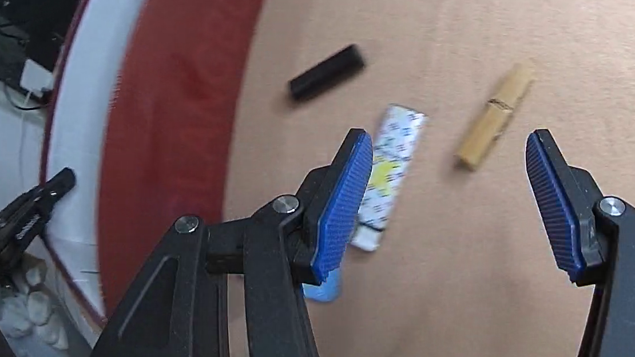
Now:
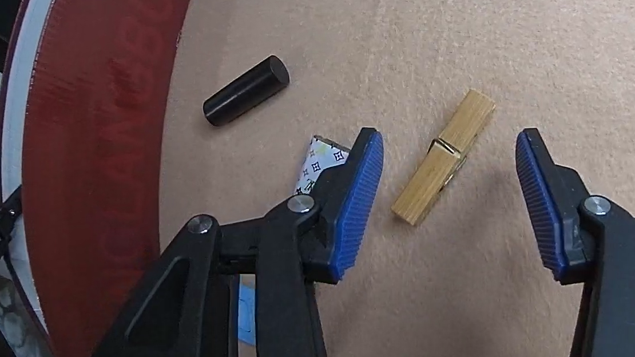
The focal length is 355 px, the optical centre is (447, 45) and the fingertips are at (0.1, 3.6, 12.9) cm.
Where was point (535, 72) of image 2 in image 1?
[562, 53]
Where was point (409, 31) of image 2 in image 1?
[466, 24]
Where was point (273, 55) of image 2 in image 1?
[354, 43]
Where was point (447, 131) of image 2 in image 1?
[498, 95]
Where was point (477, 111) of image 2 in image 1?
[520, 80]
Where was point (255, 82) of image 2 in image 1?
[338, 65]
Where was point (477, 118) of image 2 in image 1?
[521, 85]
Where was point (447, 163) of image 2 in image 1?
[499, 117]
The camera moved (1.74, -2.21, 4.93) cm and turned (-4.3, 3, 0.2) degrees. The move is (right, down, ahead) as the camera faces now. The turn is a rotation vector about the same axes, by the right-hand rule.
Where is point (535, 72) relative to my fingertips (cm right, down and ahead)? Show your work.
Match in image 1: (562, 53)
Lens distortion: small
Corrected for the turn = (562, 53) rotated by (4.3, -3, -0.2) degrees = (542, 26)
Disparity in y = 26 - 72 = -46 px
Pixels from centre = 26 - 45 = -19 px
Depth = (focal length * move down - pixels from centre * move ahead) / disparity = (355 * (-2.21) - (-19) * 4.93) / (-46) = (-784.55 - (-93.67)) / (-46) = -690.88 / (-46) = 15.0 cm
Right of the camera = (x - centre x) * depth / focal length = (535 - 447) * 15.0 / 355 = 3.7 cm
Down from the camera = (y - centre y) * depth / focal length = (72 - 45) * 15.0 / 355 = 1.1 cm
Offset = (right, down, depth) - fingertips = (3.7, 1.1, 15.0) - (0.1, 3.6, 12.9) = (3.6, -2.5, 2.1) cm
Is that point where the fingertips would close? no
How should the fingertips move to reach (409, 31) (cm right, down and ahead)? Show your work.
Match in image 1: (466, 24)
Lens distortion: small
Corrected for the turn = (466, 24) rotated by (4.3, -3, -0.2) degrees = (447, -3)
Disparity in x = 447 - 409 = 38 px
Pixels from centre = 447 - 447 = 0 px
Depth = (focal length * move right - pixels from centre * move ahead) / disparity = (355 * 1.74 - 0 * 4.93) / 38 = (617.7 - 0) / 38 = 617.7 / 38 = 16.3 cm
Right of the camera = (x - centre x) * depth / focal length = (409 - 447) * 16.3 / 355 = -1.7 cm
Down from the camera = (y - centre y) * depth / focal length = (31 - 45) * 16.3 / 355 = -0.6 cm
Offset = (right, down, depth) - fingertips = (-1.7, -0.6, 16.3) - (0.1, 3.6, 12.9) = (-1.8, -4.2, 3.4) cm
Is that point where the fingertips would close? no
